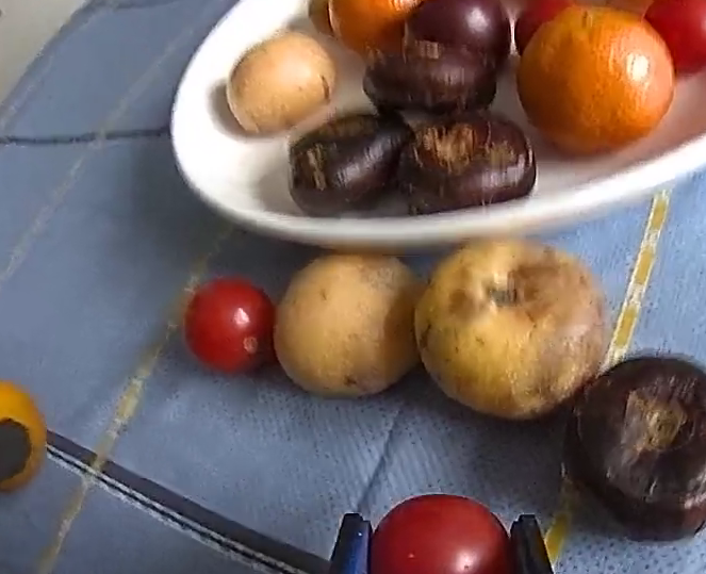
Would you say the small red tomato near 440,558 sits under 10 inches away from the camera?
Answer:
Yes.
Check which of the spot at 70,271 and the spot at 138,448 is farther from the camera.
Answer:
spot at 70,271
Next: the spot at 48,497 or the spot at 62,171, which is closer to the camera?
Answer:
spot at 48,497
How far away from the viewer does the spot at 117,387 sit (inches)?
Answer:
9.2
